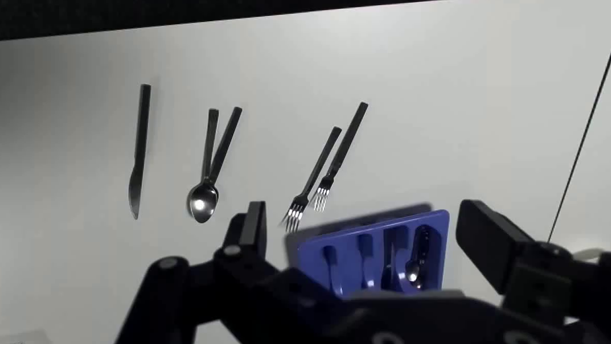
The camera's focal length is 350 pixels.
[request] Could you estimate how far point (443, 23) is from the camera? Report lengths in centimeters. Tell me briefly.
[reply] Looks like 52.6 centimeters.
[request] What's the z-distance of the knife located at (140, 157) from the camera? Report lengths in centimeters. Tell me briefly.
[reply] Around 51.2 centimeters.
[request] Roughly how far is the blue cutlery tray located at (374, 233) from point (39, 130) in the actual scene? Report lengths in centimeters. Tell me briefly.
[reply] Looks like 53.8 centimeters.
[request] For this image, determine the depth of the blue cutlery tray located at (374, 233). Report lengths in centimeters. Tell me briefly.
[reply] Somewhere near 63.0 centimeters.
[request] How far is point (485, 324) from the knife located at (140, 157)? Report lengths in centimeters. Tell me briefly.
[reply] About 52.1 centimeters.
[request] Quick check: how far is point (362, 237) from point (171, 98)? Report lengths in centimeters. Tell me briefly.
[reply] Somewhere around 40.6 centimeters.
